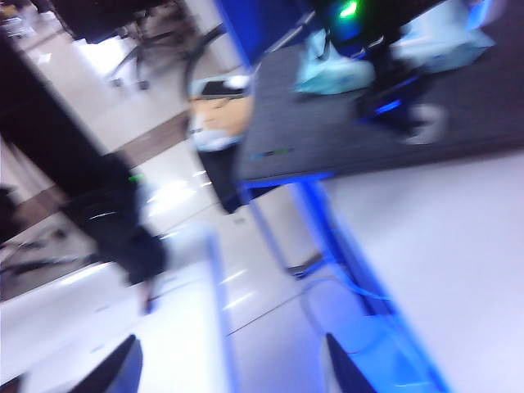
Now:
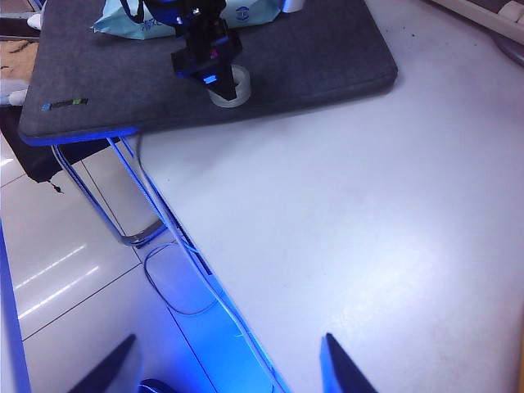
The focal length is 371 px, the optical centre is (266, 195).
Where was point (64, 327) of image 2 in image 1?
[233, 344]
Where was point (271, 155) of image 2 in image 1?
[467, 201]
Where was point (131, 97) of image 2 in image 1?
[327, 146]
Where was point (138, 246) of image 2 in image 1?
[300, 277]
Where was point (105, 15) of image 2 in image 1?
[309, 77]
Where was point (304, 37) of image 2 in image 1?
[503, 79]
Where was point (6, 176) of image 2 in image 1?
[197, 206]
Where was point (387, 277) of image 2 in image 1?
out of view
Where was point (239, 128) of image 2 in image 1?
[430, 172]
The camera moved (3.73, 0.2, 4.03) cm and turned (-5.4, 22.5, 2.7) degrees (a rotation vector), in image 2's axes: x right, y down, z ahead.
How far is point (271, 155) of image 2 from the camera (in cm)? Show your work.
Match in image 1: (467, 201)
Lens distortion: small
Corrected for the turn = (467, 201) rotated by (5.4, -22.5, -2.7) degrees = (304, 162)
Shift in x = 304 - 271 = 33 px
Pixels from centre = 304 - 266 = 38 px
Depth = (focal length × move right - pixels from centre × move ahead) / shift = (371 × 3.73 - 38 × 4.03) / 33 = (1383.83 - 153.14) / 33 = 1230.69 / 33 = 37.3 cm
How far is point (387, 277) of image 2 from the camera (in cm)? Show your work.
Match in image 1: out of view, so can't triangulate
Estimated depth ≈ 30.1 cm
